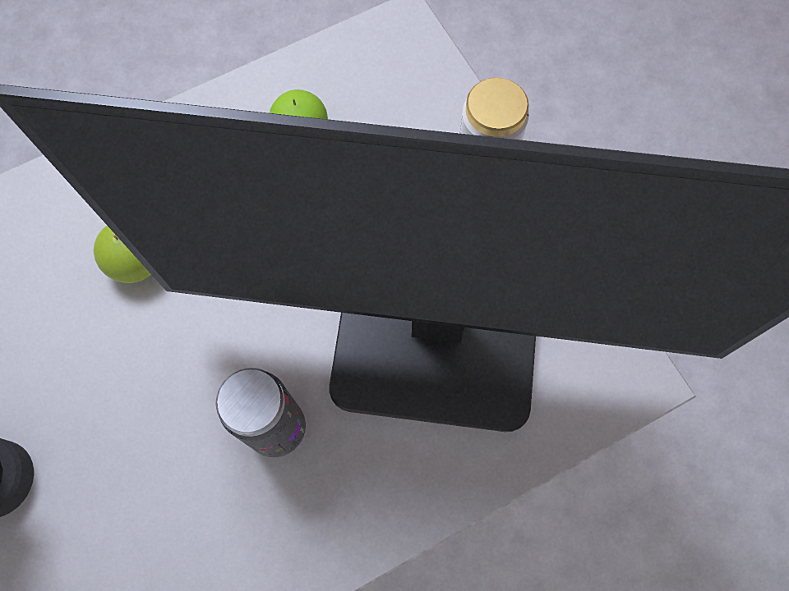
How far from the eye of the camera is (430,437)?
80.4 cm

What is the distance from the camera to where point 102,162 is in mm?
497

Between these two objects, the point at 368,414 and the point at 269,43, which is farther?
the point at 269,43

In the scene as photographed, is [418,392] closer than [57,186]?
Yes

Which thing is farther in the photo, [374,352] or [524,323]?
[374,352]

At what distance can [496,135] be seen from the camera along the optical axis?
0.783 metres

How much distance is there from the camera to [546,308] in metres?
0.653

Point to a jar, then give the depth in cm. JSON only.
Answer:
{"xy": [260, 412], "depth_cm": 66.5}

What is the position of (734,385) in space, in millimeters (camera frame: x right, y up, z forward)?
(707, -187, 1553)

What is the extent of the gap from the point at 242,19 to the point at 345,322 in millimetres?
1308

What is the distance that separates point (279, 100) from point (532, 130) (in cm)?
100.9

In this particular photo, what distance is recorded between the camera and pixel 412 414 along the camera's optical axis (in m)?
0.803

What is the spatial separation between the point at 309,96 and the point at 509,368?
39.1cm

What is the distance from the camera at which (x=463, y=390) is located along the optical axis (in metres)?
0.811

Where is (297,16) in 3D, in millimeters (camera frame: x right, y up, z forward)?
(-245, 703, 1876)

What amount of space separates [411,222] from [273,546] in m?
0.419

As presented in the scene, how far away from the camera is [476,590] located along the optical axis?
1.429m

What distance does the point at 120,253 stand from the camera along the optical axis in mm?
810
